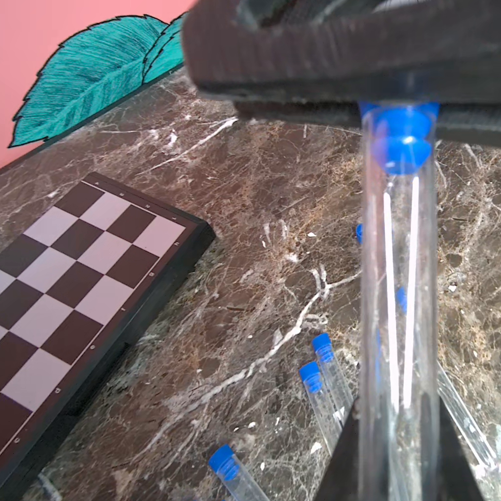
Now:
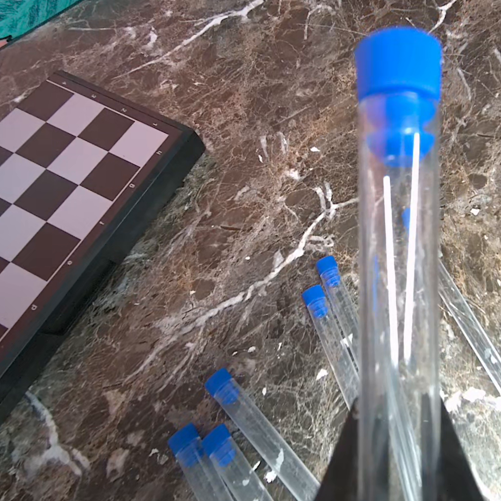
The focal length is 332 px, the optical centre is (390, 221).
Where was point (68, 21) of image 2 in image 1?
[100, 125]
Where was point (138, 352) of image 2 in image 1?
[146, 431]
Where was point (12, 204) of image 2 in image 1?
[44, 294]
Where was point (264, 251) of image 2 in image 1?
[265, 330]
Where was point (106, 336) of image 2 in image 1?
[117, 415]
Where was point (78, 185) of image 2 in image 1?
[104, 274]
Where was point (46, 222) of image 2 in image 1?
[73, 309]
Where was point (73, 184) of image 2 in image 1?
[99, 274]
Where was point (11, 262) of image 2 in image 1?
[39, 347]
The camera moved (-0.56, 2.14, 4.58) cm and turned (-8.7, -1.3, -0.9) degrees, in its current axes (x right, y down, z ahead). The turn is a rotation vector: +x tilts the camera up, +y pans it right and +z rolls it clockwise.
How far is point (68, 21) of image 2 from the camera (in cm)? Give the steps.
In image 1: (100, 125)
Lens distortion: small, but non-square pixels can throw off triangulation
Depth ≈ 35.7 cm
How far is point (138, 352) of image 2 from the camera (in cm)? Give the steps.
In image 1: (146, 431)
Lens distortion: small, but non-square pixels can throw off triangulation
Depth ≈ 24.0 cm
